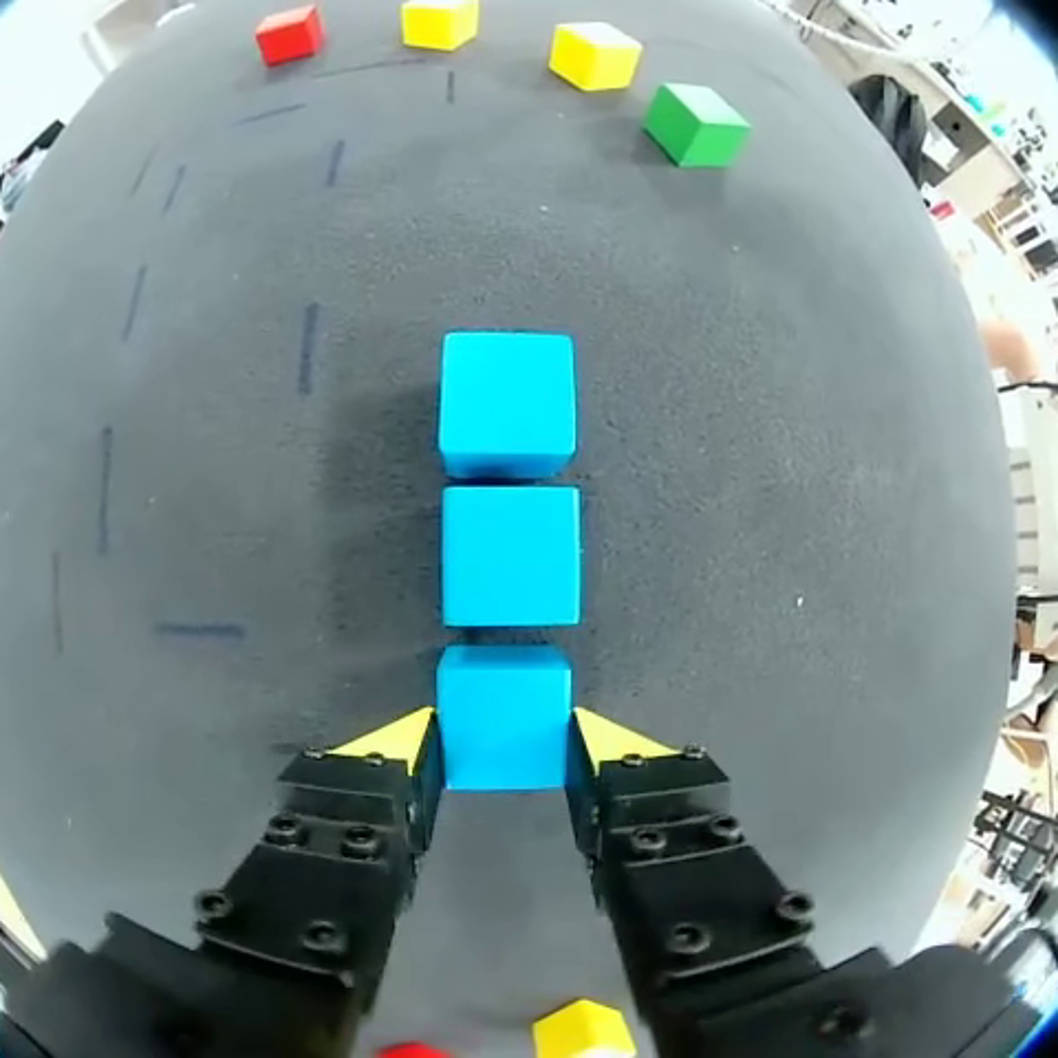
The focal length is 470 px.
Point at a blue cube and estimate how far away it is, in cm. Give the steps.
Pixel: (508, 384)
Endpoints: (441, 406), (574, 406)
Size in pixels = 574 - 441 = 133 px
Actual size: about 2.9 cm
Distance from the camera = focal length * actual size / size in pixels = 470 * 2.9 / 133 = 10.2 cm
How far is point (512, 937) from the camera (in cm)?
12.0
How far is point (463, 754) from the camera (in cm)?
9.4
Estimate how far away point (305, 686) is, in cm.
12.1
